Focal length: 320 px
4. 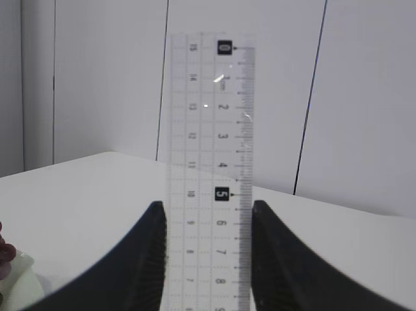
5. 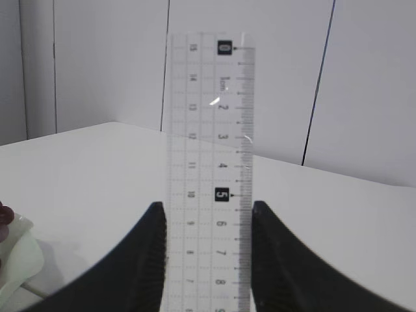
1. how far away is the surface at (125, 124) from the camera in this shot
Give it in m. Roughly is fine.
0.96 metres
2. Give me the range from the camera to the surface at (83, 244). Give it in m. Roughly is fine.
0.38 metres
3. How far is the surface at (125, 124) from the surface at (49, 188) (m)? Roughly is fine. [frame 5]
0.47 metres
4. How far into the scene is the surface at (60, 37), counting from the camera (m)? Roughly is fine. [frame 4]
1.01 metres
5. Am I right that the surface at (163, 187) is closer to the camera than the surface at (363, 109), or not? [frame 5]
yes
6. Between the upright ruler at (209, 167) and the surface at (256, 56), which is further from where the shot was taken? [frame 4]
the surface at (256, 56)
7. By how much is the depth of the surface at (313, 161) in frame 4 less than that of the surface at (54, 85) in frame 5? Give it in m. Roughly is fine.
0.31 metres
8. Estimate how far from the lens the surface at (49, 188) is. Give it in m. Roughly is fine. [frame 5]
0.51 metres
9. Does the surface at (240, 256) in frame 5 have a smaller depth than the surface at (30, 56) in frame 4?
yes
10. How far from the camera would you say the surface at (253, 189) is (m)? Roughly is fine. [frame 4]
0.78 metres
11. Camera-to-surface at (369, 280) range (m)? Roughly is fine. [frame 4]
0.45 metres
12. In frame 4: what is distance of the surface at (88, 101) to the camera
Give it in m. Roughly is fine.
1.01 metres
